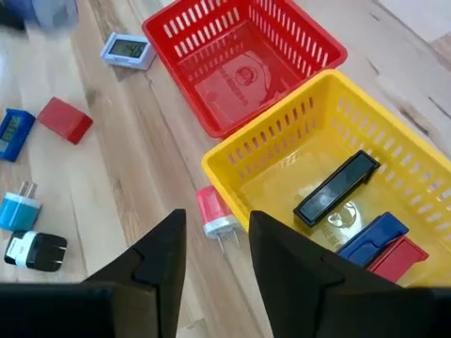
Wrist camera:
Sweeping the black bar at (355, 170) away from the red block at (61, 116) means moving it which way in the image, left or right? right
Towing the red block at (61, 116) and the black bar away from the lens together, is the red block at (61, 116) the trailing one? no
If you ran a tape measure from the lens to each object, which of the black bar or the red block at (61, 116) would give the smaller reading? the black bar
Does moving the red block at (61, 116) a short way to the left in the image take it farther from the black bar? yes
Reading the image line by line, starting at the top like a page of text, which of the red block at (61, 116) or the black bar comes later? the black bar
